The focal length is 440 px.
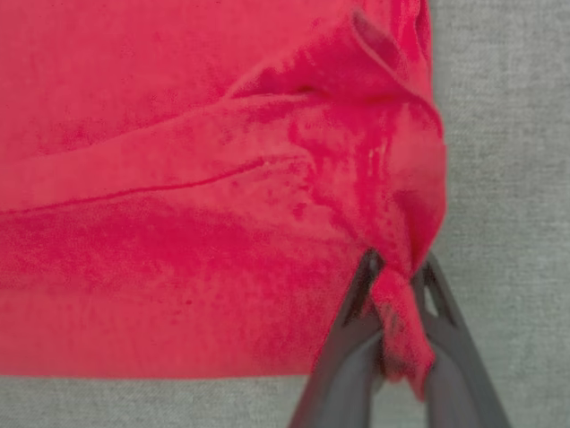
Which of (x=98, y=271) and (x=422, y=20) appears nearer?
(x=422, y=20)

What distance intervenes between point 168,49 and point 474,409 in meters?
0.127

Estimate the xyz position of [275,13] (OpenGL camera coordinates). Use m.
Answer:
(-0.002, 0.058, -0.135)

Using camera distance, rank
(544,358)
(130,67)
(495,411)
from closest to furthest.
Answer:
(495,411) < (544,358) < (130,67)

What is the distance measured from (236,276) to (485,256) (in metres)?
0.076

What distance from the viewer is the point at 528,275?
12.3 cm

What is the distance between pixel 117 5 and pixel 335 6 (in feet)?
0.210

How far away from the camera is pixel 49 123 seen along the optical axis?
0.487ft

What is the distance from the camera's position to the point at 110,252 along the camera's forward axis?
0.475ft

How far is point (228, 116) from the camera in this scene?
129mm

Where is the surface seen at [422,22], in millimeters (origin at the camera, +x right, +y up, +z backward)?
(39, 55, -123)

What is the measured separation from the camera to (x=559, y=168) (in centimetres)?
12.1

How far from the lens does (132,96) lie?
0.470 feet

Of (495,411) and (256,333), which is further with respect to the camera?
(256,333)

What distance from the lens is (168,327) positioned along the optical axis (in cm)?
14.8

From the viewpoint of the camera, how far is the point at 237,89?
0.421 feet

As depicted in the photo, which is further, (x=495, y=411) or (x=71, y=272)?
(x=71, y=272)

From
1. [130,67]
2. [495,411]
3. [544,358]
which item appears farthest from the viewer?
[130,67]

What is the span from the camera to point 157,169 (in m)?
0.134

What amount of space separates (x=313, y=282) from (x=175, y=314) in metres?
0.045

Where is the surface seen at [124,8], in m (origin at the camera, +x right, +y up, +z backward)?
(-0.046, 0.060, -0.145)

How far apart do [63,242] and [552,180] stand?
0.486ft

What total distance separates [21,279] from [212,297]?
59 millimetres
